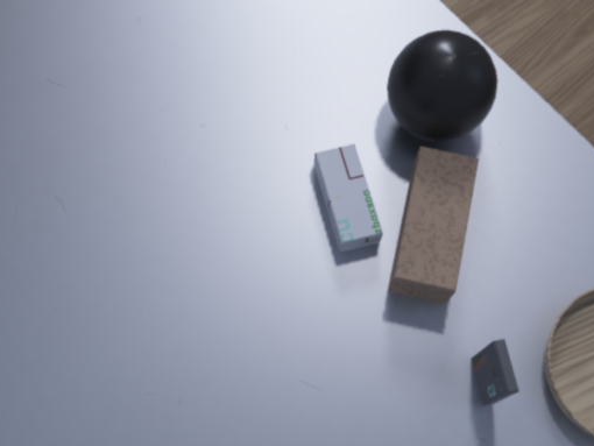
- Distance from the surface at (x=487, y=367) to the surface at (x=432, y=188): 11.4cm
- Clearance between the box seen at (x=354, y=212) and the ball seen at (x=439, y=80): 3.1cm
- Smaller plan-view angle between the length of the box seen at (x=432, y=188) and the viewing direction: 10°
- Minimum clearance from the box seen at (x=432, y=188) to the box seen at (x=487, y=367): 3.7cm
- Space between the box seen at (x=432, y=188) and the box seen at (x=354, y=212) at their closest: 1.1cm
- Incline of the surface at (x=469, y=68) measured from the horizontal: 21°
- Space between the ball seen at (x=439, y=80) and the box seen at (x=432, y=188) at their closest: 0.8cm
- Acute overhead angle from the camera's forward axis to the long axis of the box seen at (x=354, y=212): 18°
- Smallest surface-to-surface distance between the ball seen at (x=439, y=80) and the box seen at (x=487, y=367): 13.4cm
